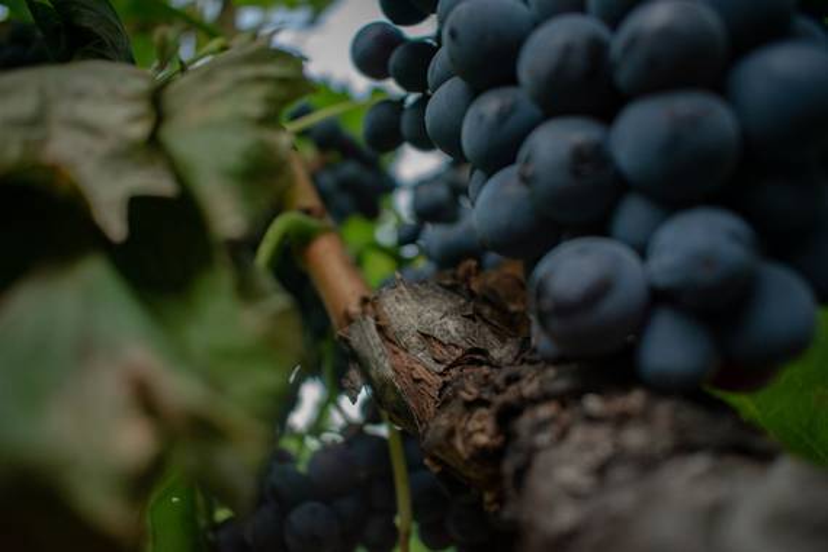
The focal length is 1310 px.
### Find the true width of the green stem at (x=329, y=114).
It measures about 0.3 centimetres.

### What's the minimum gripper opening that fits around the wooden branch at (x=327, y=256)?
Best guess: 0.9 centimetres.

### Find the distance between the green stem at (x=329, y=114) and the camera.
About 33.8 centimetres.

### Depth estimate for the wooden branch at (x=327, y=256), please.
Looks like 28.4 centimetres.

